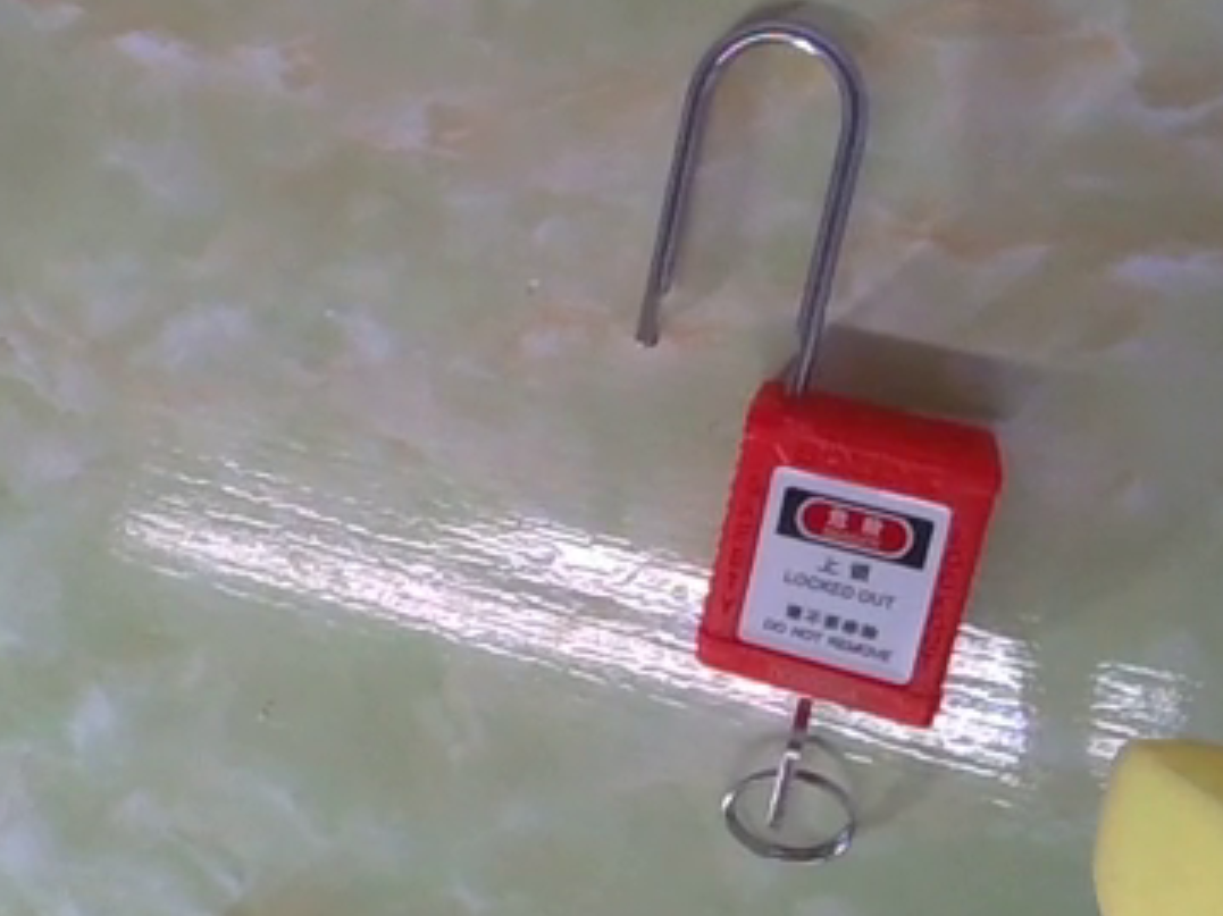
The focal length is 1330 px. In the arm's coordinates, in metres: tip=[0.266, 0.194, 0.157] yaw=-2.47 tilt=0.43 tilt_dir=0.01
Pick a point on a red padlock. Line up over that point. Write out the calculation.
Red padlock: pixel (856, 526)
Where the gripper would land: (753, 390)
Offset right in the picture: about 0.018 m
Offset up in the picture: about -0.018 m
Picture right, in the arm's axes = (cos(yaw), sin(yaw)) = (cos(-2.47), sin(-2.47)) = (-0.783, -0.622)
Picture up, in the arm's axes = (-sin(yaw), cos(yaw)) = (0.622, -0.783)
Move = offset right * picture right + offset up * picture up = 0.018 * (-0.783, -0.622) + (-0.018) * (0.622, -0.783) = (-0.025, 0.003) m
Goal = tip + move = (0.266, 0.194) + (-0.025, 0.003) = (0.241, 0.197) m
Length of the move = sqrt((-0.025)^2 + 0.003^2) = 0.025 m
Lined up before moving (within 0.02 m)? 0.025 >= 0.02, so no
